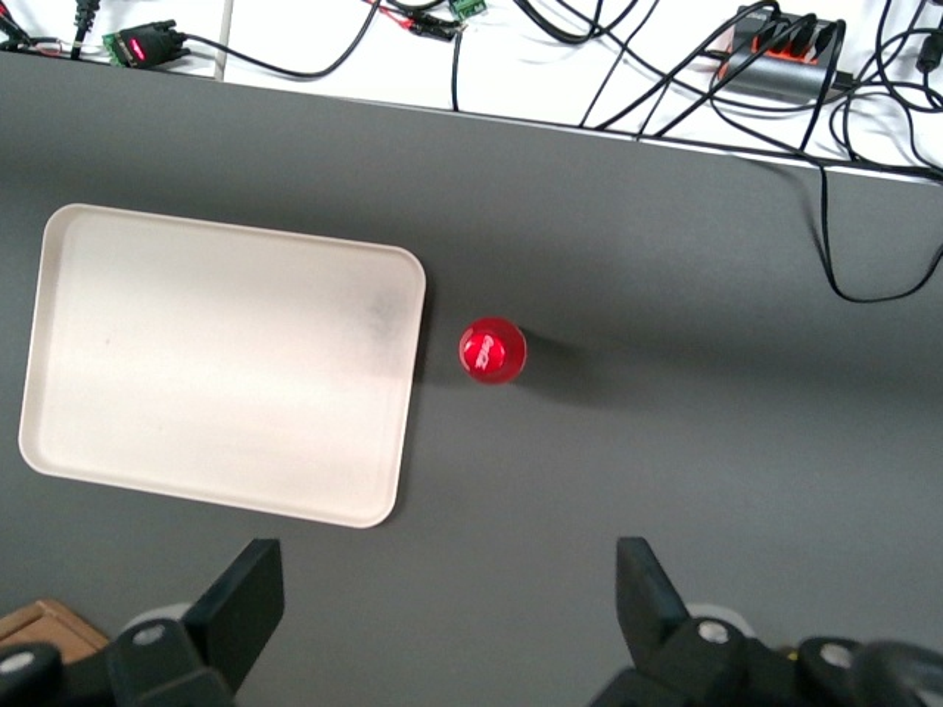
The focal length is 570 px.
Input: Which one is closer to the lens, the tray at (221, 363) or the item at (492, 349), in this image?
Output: The closer one is the item at (492, 349).
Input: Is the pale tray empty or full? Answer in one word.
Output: Empty
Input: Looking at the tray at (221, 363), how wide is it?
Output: Close to 10.6 in.
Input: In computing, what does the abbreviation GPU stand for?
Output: Graphics processing unit
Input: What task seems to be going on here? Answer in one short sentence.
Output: A robot seems to be getting ready to pick up the red object, perhaps to put it on the tray.
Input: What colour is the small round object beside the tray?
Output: Bright red
